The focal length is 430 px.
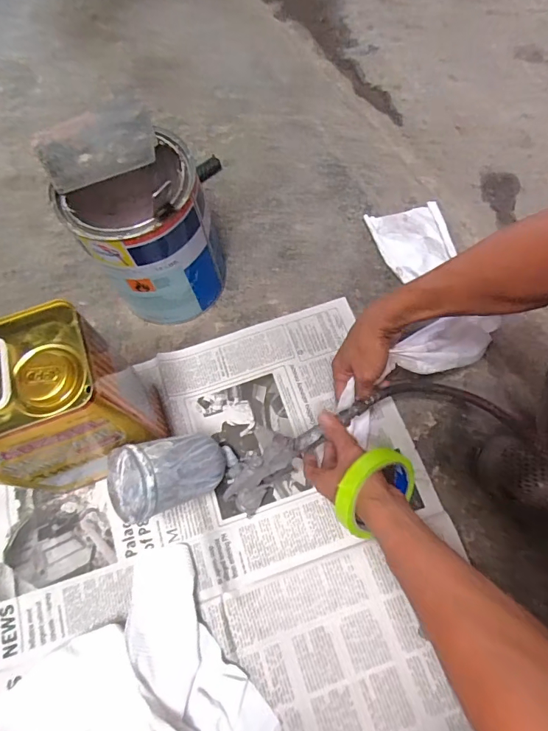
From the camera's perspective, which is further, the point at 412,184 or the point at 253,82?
the point at 253,82

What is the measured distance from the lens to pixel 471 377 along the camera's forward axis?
59.3 centimetres

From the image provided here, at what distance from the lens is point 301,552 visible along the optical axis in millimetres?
525

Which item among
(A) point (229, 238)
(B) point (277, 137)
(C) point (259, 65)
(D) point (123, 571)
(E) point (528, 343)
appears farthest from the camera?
(C) point (259, 65)

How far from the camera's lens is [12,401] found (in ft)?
1.13

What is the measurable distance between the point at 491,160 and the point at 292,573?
2.561 feet

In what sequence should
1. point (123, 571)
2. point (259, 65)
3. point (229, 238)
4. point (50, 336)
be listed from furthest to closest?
point (259, 65) > point (229, 238) > point (123, 571) > point (50, 336)

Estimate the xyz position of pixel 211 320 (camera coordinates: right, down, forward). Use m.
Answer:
(-0.094, -0.067, 0.639)

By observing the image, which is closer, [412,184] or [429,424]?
[429,424]

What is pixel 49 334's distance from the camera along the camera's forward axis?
14.35 inches

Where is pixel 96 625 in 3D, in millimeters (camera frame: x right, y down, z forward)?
(-209, 304, 502)

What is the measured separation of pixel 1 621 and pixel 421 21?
125.2 cm

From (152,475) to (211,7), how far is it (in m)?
1.02

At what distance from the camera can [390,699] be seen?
18.42 inches

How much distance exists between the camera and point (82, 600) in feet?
1.69

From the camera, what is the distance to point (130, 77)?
835 millimetres

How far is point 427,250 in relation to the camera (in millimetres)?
658

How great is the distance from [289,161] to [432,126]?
0.30m

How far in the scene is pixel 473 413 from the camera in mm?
572

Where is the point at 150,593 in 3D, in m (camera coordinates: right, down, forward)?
(-0.144, 0.267, 0.501)

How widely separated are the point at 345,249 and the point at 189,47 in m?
0.57

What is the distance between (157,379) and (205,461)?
174 millimetres

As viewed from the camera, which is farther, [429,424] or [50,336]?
[429,424]
